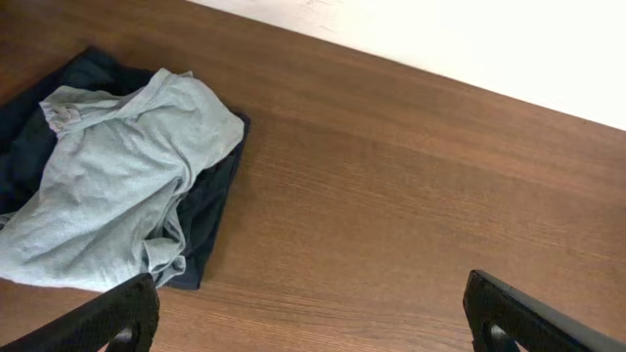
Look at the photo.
Ignoring sideways offset, the T-shirt at x=118, y=176 is ahead of the fingertips along the approach axis by 21.9 cm.
The lateral offset of the T-shirt at x=118, y=176 from the gripper fingertips is 20.0 cm to the left.
